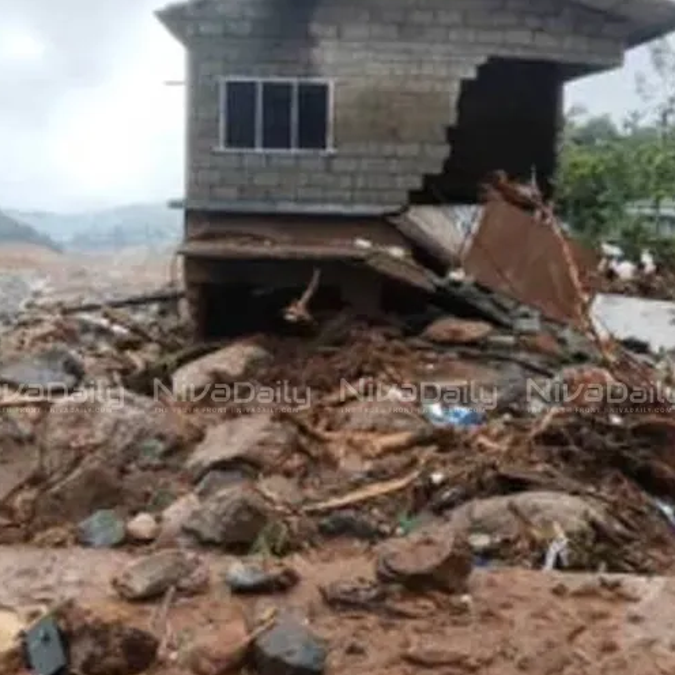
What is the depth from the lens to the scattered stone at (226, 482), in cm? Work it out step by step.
Edges: (195, 490), (252, 473)
Physical span parallel to the image plane ≈ 37.1 cm
Span in pixels = √((252 - 195)² + (490 - 473)²) = 59 px
Focal length ≈ 940 px
Distance from the camera = focal length × physical span / span in pixels = 940 × 37.1 / 59 = 591.1 cm
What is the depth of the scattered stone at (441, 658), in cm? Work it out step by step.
Edges: (401, 656), (479, 657)
Physical span parallel to the image plane ≈ 30.0 cm
Span in pixels = √((479 - 401)² + (657 - 656)²) = 78 px
Distance from the camera = focal length × physical span / span in pixels = 940 × 30.0 / 78 = 361.5 cm
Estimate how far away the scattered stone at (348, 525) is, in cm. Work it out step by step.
Edges: (316, 527), (387, 532)
Physical span parallel to the image plane ≈ 38.5 cm
Span in pixels = √((387 - 316)² + (532 - 527)²) = 71 px
Distance from the camera = focal length × physical span / span in pixels = 940 × 38.5 / 71 = 509.7 cm
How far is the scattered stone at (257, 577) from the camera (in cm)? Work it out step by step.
Edges: (224, 577), (298, 577)
Physical span parallel to the image plane ≈ 33.3 cm
Span in pixels = 298 - 224 = 74 px
Distance from the camera = focal length × physical span / span in pixels = 940 × 33.3 / 74 = 423.0 cm
